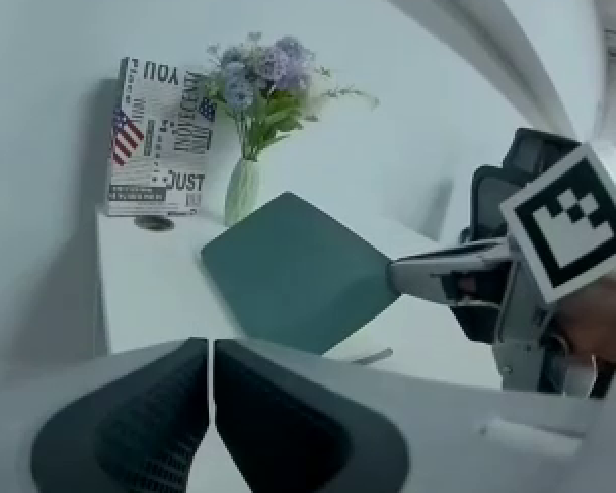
Which one is more distant from the lens: the spot at column 282, row 246 or the spot at column 337, row 25? -> the spot at column 337, row 25
Does the spot at column 183, row 63 sit beyond the 710 millimetres mark from the camera? -> no
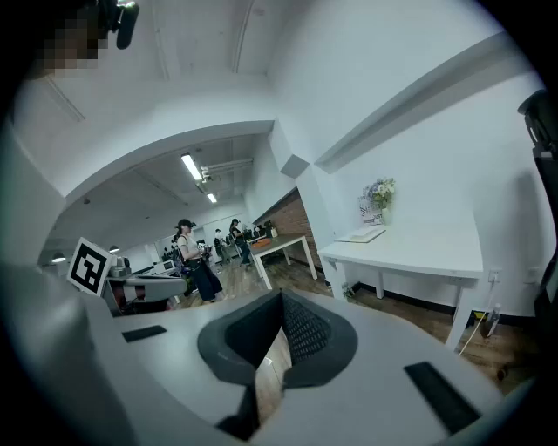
Which one is more distant from the lens: the spot at column 202, row 212 or the spot at column 320, row 288? -> the spot at column 202, row 212
Does the spot at column 273, row 221 sit beyond the 3000 millimetres mark from the camera? -> yes
